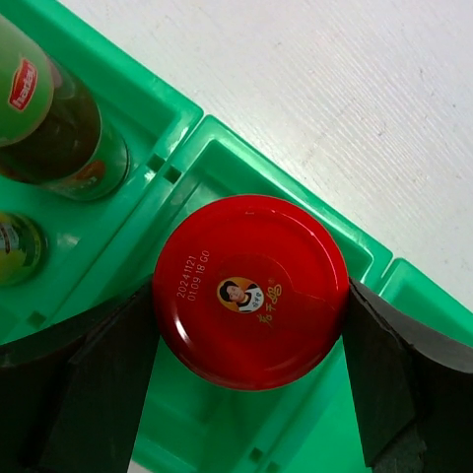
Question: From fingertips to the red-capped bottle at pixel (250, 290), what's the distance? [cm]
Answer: roughly 2.8 cm

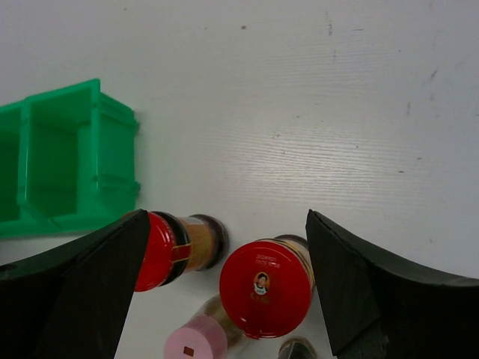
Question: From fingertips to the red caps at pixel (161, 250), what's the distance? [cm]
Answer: roughly 10.5 cm

